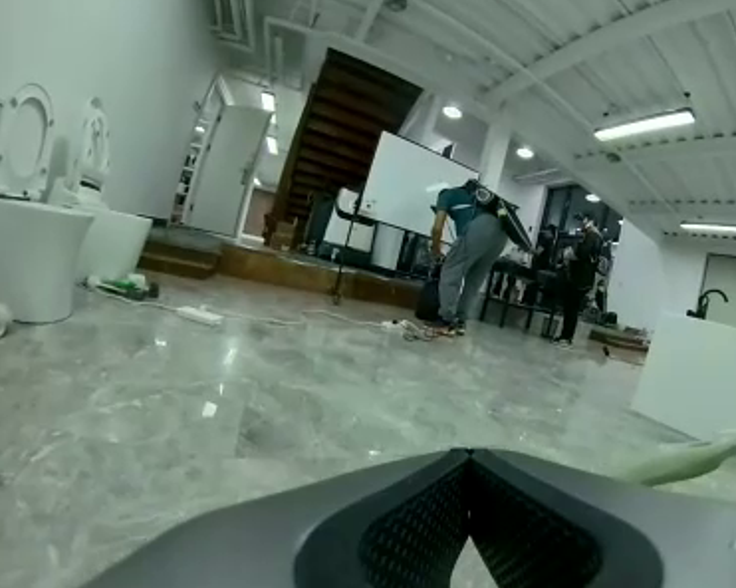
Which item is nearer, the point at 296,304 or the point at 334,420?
the point at 334,420

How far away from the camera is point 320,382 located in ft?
3.355

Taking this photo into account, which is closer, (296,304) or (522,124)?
(296,304)

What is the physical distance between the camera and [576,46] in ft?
5.791

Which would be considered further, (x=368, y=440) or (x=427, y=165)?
(x=427, y=165)

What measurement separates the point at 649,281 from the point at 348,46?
20.884 ft

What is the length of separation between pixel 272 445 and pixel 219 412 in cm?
18.7

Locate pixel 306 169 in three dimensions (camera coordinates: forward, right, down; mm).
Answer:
(4745, -1030, -1935)

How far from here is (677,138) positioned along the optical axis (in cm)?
203.9

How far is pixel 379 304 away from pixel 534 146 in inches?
120.40

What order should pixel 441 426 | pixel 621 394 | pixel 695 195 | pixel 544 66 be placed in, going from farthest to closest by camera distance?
pixel 695 195, pixel 544 66, pixel 621 394, pixel 441 426

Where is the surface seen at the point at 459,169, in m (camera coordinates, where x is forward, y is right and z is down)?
(2.954, 0.905, -1.341)

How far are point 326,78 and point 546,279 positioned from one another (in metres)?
3.862

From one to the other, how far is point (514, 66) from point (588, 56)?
0.906 m

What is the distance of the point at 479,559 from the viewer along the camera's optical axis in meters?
0.363

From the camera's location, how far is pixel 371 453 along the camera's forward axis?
66.1cm

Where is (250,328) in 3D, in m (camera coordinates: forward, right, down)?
(1.471, -0.563, 0.160)

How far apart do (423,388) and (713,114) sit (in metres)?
3.828

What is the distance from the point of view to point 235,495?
18.65 inches

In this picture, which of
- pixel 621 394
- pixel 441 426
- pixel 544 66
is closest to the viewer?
pixel 441 426

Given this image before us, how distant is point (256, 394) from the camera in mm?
861

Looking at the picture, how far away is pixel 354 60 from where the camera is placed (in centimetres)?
321.9

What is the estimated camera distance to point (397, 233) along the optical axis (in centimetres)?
353.8
